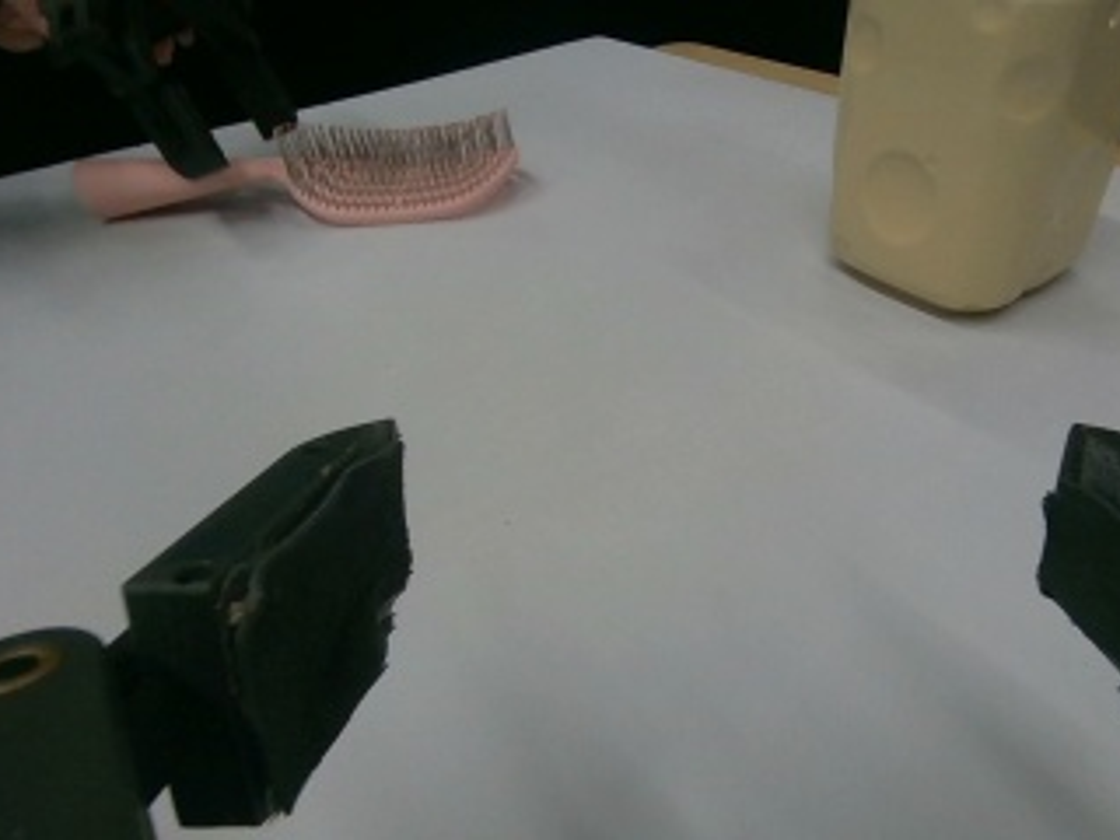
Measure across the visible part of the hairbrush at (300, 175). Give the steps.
Actual span ≈ 23.4 cm
Edge pixels: (75, 188), (515, 164)
Apparent span = √((515 − 75)² + (188 − 164)²) = 441 px
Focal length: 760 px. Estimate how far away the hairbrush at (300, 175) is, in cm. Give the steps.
Distance from the camera = focal length × actual span / apparent span = 760 × 23.4 / 441 = 40.3 cm
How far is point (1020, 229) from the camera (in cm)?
25.6
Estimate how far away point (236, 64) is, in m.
0.39
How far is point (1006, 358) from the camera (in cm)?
26.4
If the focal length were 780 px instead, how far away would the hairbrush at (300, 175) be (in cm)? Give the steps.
Distance from the camera = focal length × actual span / apparent span = 780 × 23.4 / 441 = 41.4 cm
